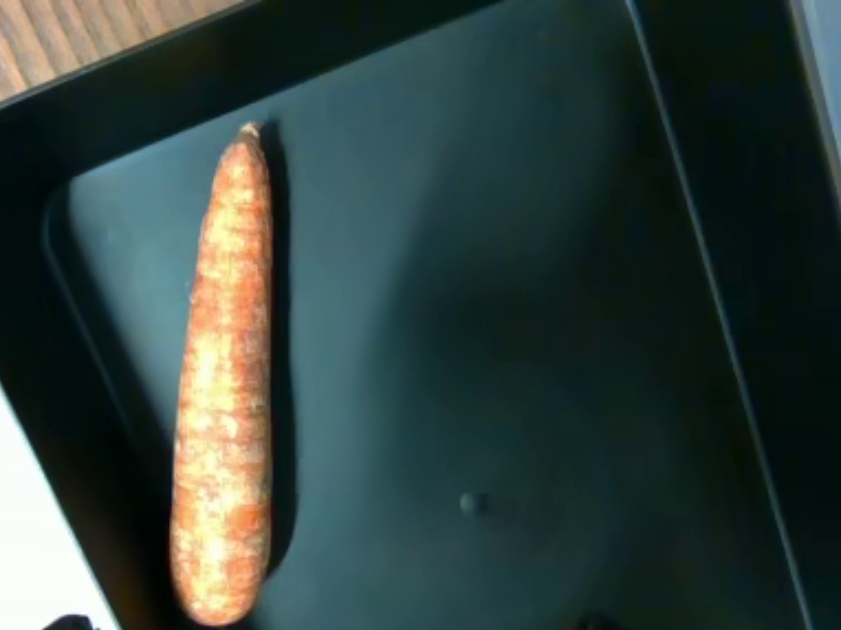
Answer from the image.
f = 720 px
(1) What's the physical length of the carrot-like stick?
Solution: 12.1 cm
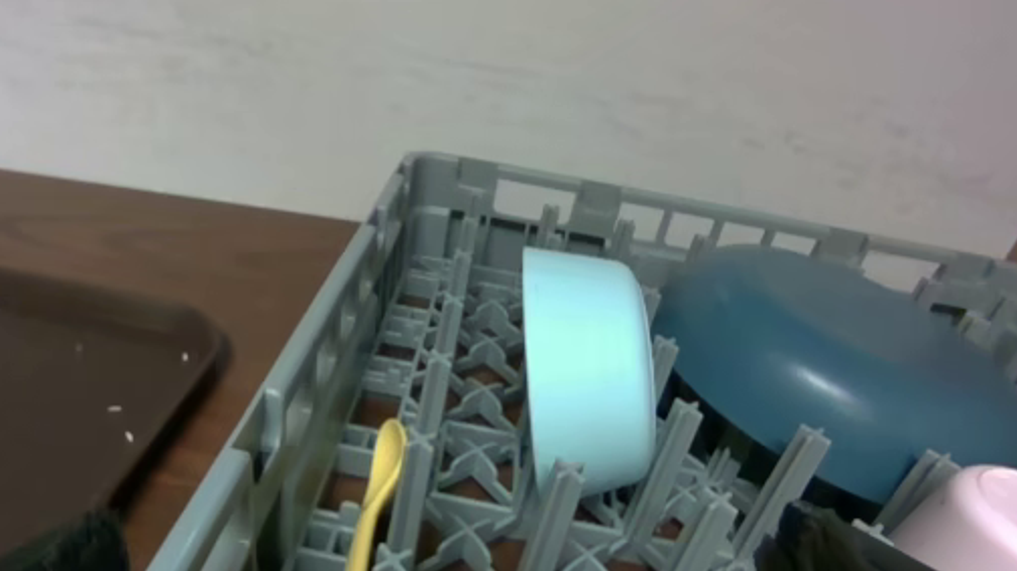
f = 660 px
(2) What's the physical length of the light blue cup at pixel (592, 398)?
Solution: 9.8 cm
